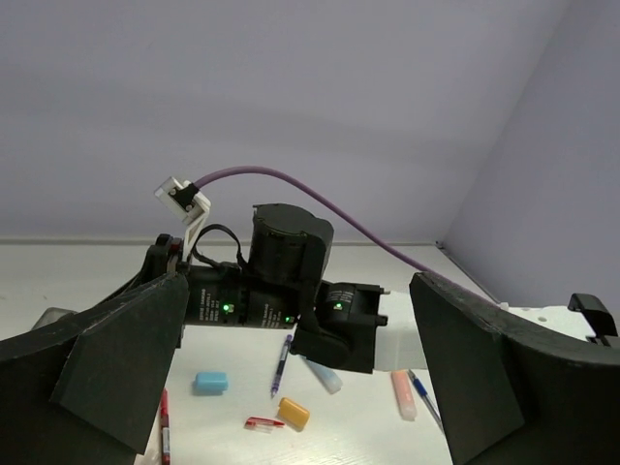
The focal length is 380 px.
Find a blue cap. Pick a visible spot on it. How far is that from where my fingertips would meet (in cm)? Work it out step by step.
Where the fingertips would meet: at (297, 279), depth: about 14.9 cm
Blue cap: at (209, 382), depth: about 50.1 cm
Ahead = object depth - fingertip depth = 50.1 - 14.9 = 35.2 cm
Right of the fingertips: about -13.1 cm
Down from the fingertips: about 17.5 cm
Straight-line distance = sqrt(ahead^2 + right^2 + down^2) = sqrt(35.2^2 + (-13.1)^2 + 17.5^2) = 41.4 cm
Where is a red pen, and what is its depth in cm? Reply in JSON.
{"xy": [165, 421], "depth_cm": 45.2}
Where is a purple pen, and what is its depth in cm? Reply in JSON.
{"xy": [274, 389], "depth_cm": 53.3}
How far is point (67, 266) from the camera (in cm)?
62.1
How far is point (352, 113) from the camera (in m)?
0.788
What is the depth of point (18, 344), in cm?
7.8
